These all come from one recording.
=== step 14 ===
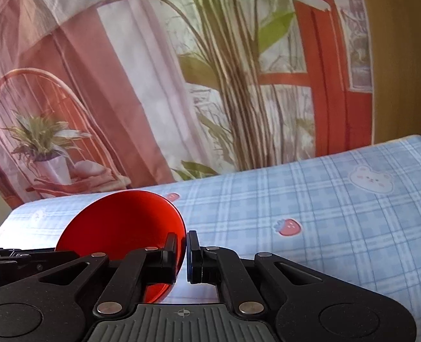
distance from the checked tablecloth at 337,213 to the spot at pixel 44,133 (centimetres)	62.0
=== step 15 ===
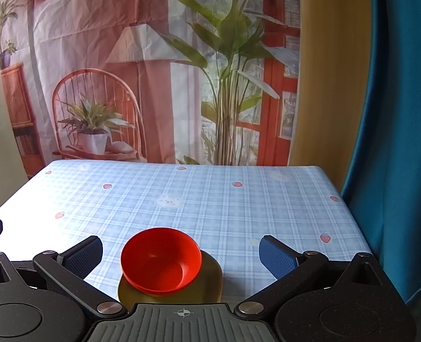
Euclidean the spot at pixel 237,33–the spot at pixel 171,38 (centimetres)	20.5
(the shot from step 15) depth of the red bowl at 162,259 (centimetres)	36.3
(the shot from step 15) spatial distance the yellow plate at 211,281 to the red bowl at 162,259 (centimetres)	8.9
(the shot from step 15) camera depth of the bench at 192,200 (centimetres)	59.2
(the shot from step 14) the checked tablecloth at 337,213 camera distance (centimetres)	25.7
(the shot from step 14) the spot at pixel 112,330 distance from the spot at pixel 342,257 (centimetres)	23.7
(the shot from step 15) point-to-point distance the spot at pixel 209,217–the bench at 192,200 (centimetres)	7.2
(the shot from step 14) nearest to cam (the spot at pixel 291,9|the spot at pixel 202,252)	spot at pixel 202,252
